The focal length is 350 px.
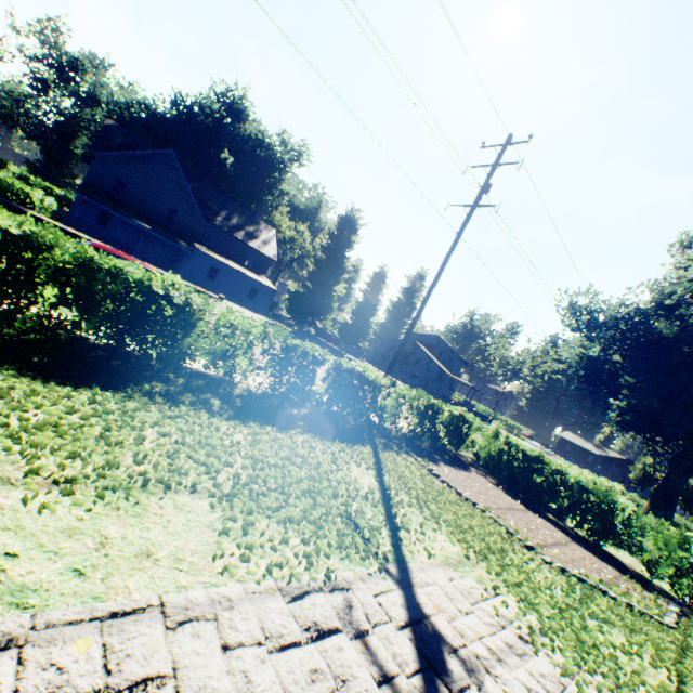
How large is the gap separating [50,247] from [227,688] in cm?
632

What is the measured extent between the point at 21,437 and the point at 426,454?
11.0m

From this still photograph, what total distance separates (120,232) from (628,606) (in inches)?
1728

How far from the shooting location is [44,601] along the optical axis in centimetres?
228

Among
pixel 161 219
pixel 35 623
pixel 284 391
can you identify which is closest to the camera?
pixel 35 623

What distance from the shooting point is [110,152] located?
3269 cm

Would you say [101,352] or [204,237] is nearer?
[101,352]

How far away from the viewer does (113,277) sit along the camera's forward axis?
5914 mm

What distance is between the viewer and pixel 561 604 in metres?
5.99

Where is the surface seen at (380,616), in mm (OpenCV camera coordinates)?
(356, 2822, 3619)

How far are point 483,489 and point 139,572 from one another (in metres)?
10.9

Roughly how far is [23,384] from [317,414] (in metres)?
6.48

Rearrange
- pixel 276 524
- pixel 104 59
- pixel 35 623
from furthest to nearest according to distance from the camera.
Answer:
pixel 104 59, pixel 276 524, pixel 35 623

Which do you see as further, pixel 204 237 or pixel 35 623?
pixel 204 237

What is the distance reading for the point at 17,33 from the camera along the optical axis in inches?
2311

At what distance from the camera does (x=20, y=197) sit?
1698cm

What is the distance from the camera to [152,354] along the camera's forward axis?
664 centimetres

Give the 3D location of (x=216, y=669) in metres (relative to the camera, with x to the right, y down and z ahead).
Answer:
(-0.90, 2.22, 2.38)

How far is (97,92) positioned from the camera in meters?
58.9

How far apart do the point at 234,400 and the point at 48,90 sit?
88.5 m

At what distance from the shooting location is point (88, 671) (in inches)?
80.2

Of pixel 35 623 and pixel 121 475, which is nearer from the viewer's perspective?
pixel 35 623

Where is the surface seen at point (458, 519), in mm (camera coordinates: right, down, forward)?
(2403, 3703, 7430)
